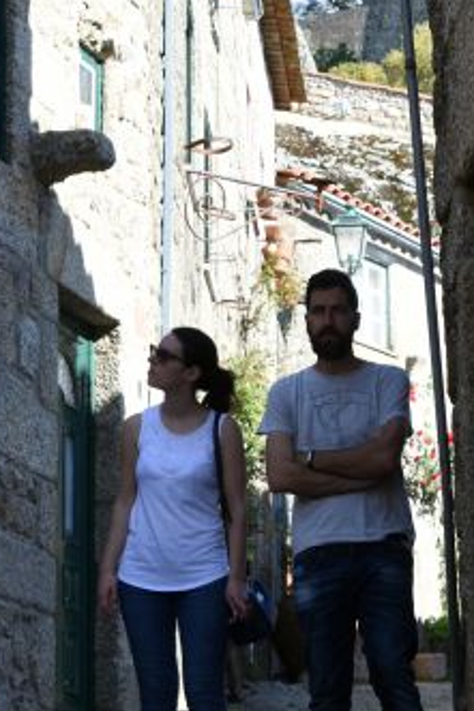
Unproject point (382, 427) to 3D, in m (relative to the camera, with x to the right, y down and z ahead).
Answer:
(0.40, 0.20, 6.30)

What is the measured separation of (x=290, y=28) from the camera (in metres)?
25.8

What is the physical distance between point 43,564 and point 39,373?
0.86m

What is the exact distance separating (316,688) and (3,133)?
4639mm

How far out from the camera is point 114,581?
22.4 feet

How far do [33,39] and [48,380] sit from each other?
63.1 inches

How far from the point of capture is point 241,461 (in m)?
6.84

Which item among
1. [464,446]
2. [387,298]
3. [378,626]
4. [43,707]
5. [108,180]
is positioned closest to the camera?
[464,446]

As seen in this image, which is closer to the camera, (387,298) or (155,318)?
(155,318)

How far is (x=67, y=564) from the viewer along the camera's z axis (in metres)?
10.9

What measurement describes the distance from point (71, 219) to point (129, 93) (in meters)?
1.41

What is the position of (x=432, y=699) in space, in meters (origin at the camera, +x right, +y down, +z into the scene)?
(1.26, 2.23, 14.97)

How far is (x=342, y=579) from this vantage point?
6.18 m

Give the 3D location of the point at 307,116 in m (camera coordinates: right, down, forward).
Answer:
(1.15, -3.90, 37.68)

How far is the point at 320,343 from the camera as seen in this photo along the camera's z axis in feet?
20.9

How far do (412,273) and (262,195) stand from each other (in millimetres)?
5404

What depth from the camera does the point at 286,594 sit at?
19.9m

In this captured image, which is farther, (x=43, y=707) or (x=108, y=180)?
(x=108, y=180)

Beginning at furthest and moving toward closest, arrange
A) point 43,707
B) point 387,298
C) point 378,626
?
point 387,298 > point 43,707 > point 378,626

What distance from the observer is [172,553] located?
6.70 meters

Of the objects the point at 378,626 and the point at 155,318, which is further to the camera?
the point at 155,318

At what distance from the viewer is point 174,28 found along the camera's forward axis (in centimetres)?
1361

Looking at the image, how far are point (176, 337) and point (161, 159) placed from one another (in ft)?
21.3
